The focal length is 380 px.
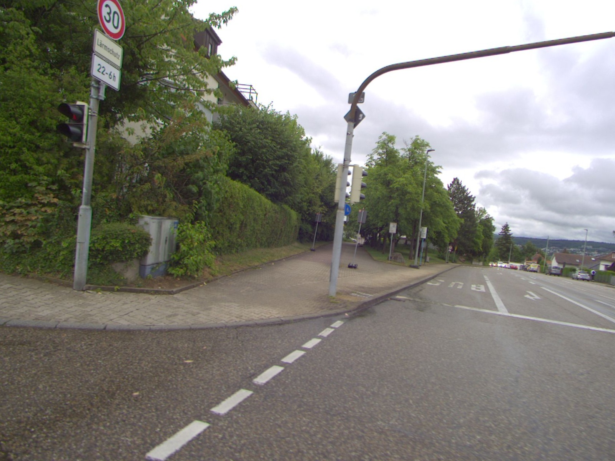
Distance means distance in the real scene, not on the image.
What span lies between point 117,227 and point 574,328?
1049 cm

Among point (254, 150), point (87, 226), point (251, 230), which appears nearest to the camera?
point (87, 226)

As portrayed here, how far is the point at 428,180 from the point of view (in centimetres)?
3021

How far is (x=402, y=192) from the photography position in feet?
92.0

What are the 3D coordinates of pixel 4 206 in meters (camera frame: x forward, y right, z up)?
(6.57, -4.92, 0.37)

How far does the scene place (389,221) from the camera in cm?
3200

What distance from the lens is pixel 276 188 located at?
19445 mm

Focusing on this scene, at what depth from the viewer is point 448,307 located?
10.4 metres

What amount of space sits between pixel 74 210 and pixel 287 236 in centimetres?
1689

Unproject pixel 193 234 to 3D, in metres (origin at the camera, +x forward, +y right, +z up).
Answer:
(7.79, -2.26, -0.09)

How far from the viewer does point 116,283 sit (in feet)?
21.3

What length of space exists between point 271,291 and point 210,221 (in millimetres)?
2456

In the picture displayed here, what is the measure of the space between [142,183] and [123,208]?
2.74ft

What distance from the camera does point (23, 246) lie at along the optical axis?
660cm

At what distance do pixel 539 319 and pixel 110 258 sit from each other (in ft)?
33.6

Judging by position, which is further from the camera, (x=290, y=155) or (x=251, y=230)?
(x=290, y=155)

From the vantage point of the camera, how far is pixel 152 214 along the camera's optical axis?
7.79m

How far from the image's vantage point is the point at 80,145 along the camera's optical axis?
580 centimetres

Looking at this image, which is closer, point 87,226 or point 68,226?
point 87,226

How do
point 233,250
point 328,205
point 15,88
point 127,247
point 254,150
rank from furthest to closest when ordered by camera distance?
1. point 328,205
2. point 254,150
3. point 233,250
4. point 15,88
5. point 127,247

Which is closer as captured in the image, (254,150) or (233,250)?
(233,250)

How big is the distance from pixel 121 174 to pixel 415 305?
25.0ft

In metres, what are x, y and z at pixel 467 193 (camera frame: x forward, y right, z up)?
(68.72, 29.84, 6.59)
